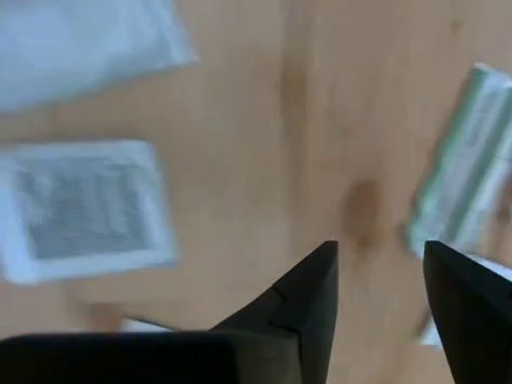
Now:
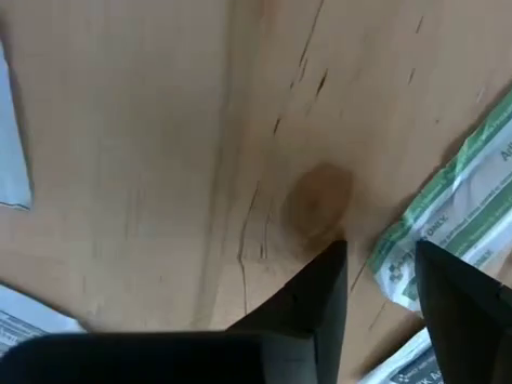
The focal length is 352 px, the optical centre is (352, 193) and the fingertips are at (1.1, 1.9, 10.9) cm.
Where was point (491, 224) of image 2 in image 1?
[476, 192]
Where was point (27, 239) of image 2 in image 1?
[172, 287]
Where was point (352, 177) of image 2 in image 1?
[377, 186]
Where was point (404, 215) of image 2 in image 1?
[417, 201]
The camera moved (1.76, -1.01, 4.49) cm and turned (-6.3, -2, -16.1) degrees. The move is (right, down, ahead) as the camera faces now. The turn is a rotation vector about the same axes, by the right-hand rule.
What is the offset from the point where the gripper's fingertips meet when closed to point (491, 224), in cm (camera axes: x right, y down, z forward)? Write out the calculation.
Same point in image 1: (476, 192)
Lens distortion: small
Corrected for the turn = (476, 192) rotated by (6.3, 2, 16.1) degrees = (491, 190)
Shift in y = 190 - 224 = -34 px
Pixels from centre = 190 - 193 = -3 px
Depth = (focal length · move down - pixels from centre · move ahead) / shift = (352 · (-1.01) - (-3) · 4.49) / (-34) = (-355.52 - (-13.47)) / (-34) = -342.05 / (-34) = 10.1 cm
Right of the camera = (x - centre x) · depth / focal length = (491 - 352) · 10.1 / 352 = 4.0 cm
Down from the camera = (y - centre y) · depth / focal length = (224 - 193) · 10.1 / 352 = 0.9 cm
From the fingertips = (right, down, depth) - fingertips = (4.0, 0.9, 10.1) - (1.1, 1.9, 10.9) = (2.9, -1.0, -0.8) cm
Between the fingers? maybe
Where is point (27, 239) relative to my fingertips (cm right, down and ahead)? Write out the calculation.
Same point in image 1: (172, 287)
Lens distortion: small
Corrected for the turn = (172, 287) rotated by (6.3, 2, 16.1) degrees = (177, 196)
Shift in x = 177 - 27 = 150 px
Pixels from centre = 177 - 352 = -175 px
Depth = (focal length · move right - pixels from centre · move ahead) / shift = (352 · 1.76 - (-175) · 4.49) / 150 = (619.52 - (-785.75)) / 150 = 1405.27 / 150 = 9.4 cm
Right of the camera = (x - centre x) · depth / focal length = (27 - 352) · 9.4 / 352 = -8.7 cm
Down from the camera = (y - centre y) · depth / focal length = (239 - 193) · 9.4 / 352 = 1.2 cm
From the fingertips = (right, down, depth) - fingertips = (-8.7, 1.2, 9.4) - (1.1, 1.9, 10.9) = (-9.8, -0.7, -1.5) cm
Between the fingers? no
